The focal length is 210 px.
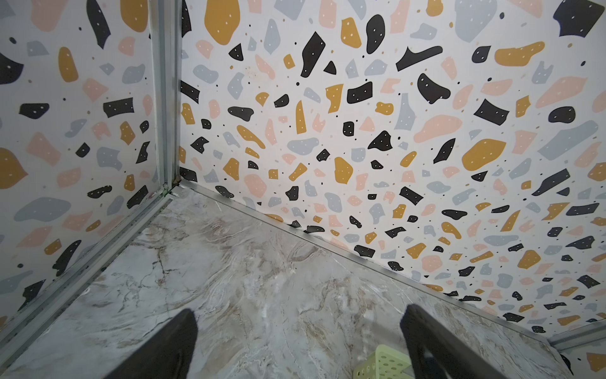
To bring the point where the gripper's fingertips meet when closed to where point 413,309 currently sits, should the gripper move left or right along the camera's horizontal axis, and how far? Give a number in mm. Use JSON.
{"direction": "right", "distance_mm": 48}

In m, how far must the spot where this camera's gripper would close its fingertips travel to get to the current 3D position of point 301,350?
0.325

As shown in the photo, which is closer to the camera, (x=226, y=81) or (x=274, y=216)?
(x=226, y=81)

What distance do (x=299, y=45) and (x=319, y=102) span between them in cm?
8.8

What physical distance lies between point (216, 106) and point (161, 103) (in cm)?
9.7

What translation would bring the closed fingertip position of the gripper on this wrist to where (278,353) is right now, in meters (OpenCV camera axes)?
(-0.033, 0.183, 0.248)

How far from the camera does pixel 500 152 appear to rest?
0.380m

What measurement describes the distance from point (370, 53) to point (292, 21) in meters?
0.127

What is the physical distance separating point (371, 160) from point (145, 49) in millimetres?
427

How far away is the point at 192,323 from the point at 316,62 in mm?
368

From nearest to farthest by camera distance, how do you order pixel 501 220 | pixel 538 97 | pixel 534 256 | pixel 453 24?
pixel 453 24 < pixel 538 97 < pixel 501 220 < pixel 534 256

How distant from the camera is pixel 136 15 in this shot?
0.989 ft

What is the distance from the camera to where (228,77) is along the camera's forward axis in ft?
1.245

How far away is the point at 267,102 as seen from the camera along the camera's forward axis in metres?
0.395

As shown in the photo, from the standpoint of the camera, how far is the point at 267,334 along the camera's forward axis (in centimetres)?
35.5

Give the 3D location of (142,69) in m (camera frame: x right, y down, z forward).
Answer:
(-0.254, -0.195, 0.343)

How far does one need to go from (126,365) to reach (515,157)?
554 mm

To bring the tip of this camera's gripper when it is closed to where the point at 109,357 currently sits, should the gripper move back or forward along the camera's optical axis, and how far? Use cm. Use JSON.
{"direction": "forward", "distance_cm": 17.6}

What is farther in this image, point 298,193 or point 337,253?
point 337,253

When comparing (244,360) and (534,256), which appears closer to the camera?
(244,360)

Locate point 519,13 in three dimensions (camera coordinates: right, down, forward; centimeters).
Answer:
(28.7, -22.6, 27.8)

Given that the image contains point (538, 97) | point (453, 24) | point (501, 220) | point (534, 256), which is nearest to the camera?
point (453, 24)

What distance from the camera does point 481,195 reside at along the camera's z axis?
0.432 metres

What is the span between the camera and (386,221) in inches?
20.04

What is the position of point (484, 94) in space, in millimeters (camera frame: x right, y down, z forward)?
(291, -153, 334)

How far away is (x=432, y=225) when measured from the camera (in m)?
0.493

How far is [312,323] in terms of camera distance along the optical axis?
39.5 centimetres
